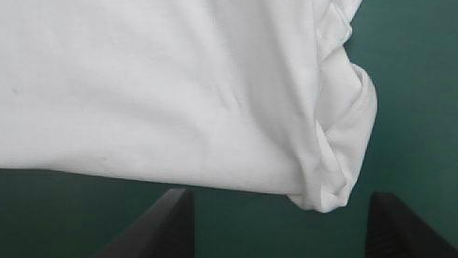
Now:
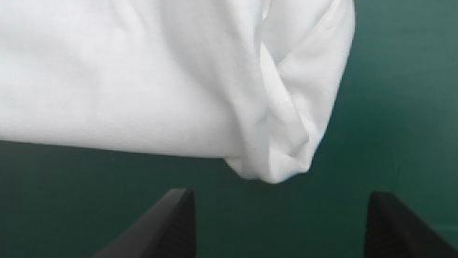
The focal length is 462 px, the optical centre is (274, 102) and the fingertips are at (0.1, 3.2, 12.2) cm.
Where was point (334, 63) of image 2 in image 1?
[363, 132]
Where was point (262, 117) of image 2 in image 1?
[317, 166]
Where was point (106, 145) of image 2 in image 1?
[211, 184]
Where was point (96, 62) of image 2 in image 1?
[207, 129]
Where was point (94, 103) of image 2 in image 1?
[205, 156]
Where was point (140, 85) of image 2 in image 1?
[236, 145]
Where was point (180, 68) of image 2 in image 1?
[263, 134]
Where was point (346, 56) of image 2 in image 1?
[371, 128]
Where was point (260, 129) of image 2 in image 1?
[316, 174]
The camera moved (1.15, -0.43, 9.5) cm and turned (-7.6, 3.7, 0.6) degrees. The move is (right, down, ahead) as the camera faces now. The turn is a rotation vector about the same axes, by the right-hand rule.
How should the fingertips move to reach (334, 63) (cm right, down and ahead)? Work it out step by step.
Same point in image 1: (363, 132)
Lens distortion: small
With the camera's turn undone = (363, 132) rotated by (7.6, -3.7, -0.6) degrees = (332, 70)
Parallax in y = 70 − 63 = 7 px, too small to triangulate
Estimated depth ≈ 17.3 cm
Right of the camera = (x − centre x) × depth / focal length = (334 − 274) × 17.3 / 462 = 2.2 cm
Down from the camera = (y − centre y) × depth / focal length = (63 − 102) × 17.3 / 462 = -1.5 cm
Offset = (right, down, depth) − fingertips = (2.2, -1.5, 17.3) − (0.1, 3.2, 12.2) = (2.1, -4.7, 5.1) cm
Is that point where the fingertips would close? no
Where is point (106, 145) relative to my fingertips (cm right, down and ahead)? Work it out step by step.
Same point in image 1: (211, 184)
Lens distortion: small
With the camera's turn undone = (211, 184) rotated by (7.6, -3.7, -0.6) degrees = (182, 123)
Parallax in x = 182 − 106 = 76 px
Pixels from centre = 182 − 274 = -92 px
Depth = (focal length × move right − pixels from centre × move ahead) / parallax = (462 × 1.15 − (-92) × 9.5) / 76 = (531.3 − (-874)) / 76 = 1405.3 / 76 = 18.5 cm
Right of the camera = (x − centre x) × depth / focal length = (106 − 274) × 18.5 / 462 = -6.7 cm
Down from the camera = (y − centre y) × depth / focal length = (145 − 102) × 18.5 / 462 = 1.7 cm
Offset = (right, down, depth) − fingertips = (-6.7, 1.7, 18.5) − (0.1, 3.2, 12.2) = (-6.8, -1.5, 6.3) cm
Is that point where the fingertips would close? no
